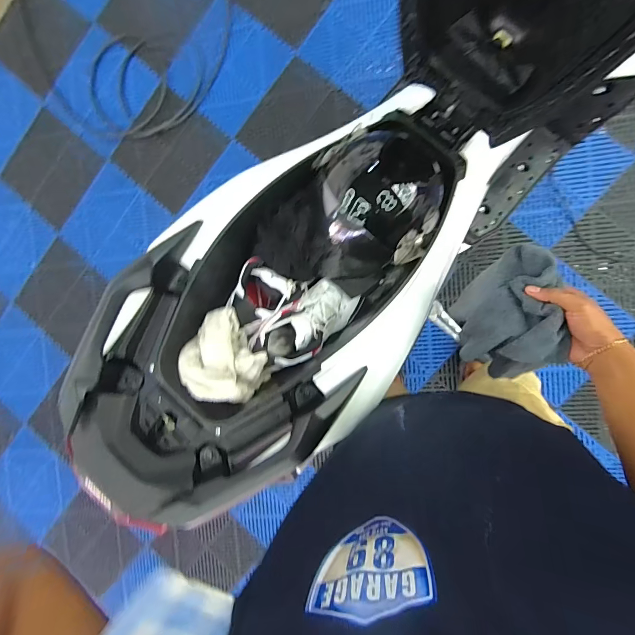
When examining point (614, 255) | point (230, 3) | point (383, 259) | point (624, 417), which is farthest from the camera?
point (230, 3)

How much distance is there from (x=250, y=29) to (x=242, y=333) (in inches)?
51.54

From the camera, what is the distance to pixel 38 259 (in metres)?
1.555

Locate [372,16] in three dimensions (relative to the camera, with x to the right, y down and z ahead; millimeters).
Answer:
(198, -1082, 1283)

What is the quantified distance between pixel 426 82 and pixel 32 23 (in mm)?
1748

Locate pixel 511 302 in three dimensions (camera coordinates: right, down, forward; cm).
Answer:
(27.6, -2.1, 50.8)

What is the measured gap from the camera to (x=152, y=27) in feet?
4.510

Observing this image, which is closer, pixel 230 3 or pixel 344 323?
pixel 344 323

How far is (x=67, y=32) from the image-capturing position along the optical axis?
147.1cm

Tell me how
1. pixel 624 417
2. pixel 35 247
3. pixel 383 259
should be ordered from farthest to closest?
pixel 35 247, pixel 383 259, pixel 624 417

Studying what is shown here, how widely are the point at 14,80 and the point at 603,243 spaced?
2.340 meters

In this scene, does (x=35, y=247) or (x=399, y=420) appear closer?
(x=399, y=420)

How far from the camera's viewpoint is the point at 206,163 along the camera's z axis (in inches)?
57.49

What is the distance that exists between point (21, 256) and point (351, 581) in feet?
6.333

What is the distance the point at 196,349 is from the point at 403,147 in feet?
1.724

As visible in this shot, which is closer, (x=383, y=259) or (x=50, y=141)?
(x=383, y=259)

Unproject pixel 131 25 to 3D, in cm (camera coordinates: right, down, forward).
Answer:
(-72.3, -113.5, 138.7)

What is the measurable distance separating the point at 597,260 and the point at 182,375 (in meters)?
1.373

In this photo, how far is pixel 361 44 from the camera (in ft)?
4.286

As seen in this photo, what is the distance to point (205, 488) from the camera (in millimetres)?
568

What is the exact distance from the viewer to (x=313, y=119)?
1.415 m

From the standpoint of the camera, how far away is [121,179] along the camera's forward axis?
1479 millimetres

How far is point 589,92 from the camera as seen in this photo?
33.74 inches
